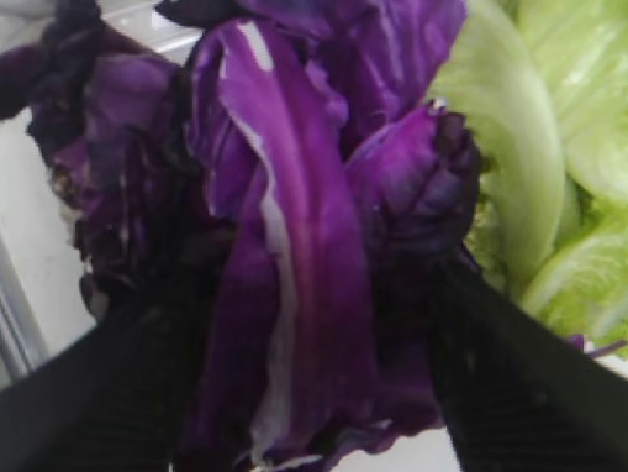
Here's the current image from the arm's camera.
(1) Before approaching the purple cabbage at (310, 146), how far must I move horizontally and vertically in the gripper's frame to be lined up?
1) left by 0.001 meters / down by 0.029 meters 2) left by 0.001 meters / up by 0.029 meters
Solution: 2
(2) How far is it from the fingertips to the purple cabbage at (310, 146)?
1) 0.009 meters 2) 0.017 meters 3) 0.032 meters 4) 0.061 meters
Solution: 3
